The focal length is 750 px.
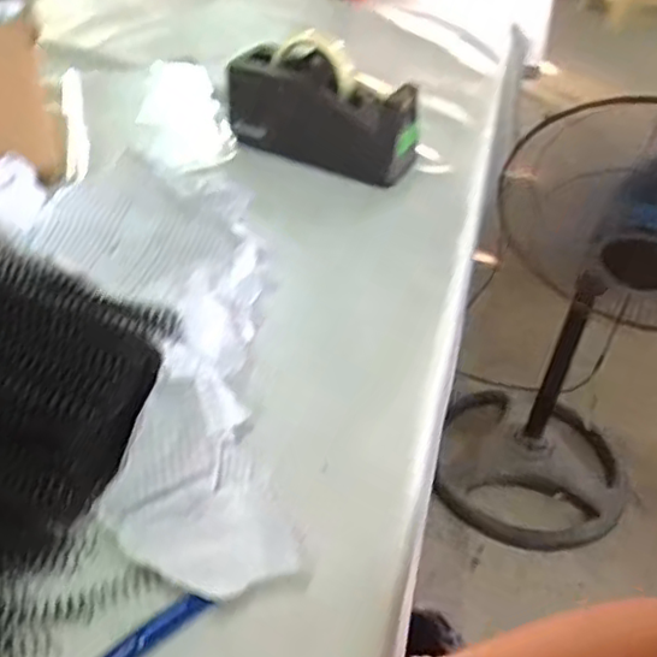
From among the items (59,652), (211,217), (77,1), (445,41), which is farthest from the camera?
(77,1)

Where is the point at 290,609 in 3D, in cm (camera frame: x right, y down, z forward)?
(-2.1, 15.2, 41.0)

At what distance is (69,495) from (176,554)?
2.86 inches

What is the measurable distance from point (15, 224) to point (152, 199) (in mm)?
121

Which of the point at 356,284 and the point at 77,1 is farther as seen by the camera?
the point at 77,1

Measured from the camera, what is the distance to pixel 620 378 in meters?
1.540

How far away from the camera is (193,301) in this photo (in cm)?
52.4

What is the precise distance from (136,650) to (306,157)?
526 millimetres

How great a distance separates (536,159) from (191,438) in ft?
2.278

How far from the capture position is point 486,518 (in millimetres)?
1379

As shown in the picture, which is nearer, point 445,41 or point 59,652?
point 59,652

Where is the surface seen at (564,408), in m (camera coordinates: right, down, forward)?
(0.481, 0.163, 1.561)

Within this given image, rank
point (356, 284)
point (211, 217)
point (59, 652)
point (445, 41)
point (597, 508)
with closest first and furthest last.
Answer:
point (59, 652)
point (211, 217)
point (356, 284)
point (445, 41)
point (597, 508)

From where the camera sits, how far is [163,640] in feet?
1.286

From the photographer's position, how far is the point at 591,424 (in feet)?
5.063

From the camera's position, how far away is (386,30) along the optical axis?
1.093 metres

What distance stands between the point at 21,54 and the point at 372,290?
15.06 inches

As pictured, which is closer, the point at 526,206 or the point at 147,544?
the point at 147,544

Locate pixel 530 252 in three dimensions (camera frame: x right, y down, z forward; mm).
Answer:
(298, -114, 1128)

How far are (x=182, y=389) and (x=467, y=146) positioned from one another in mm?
471

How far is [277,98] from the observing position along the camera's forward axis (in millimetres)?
766

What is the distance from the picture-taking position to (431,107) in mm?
877

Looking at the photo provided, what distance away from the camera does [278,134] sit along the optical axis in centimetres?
78.3
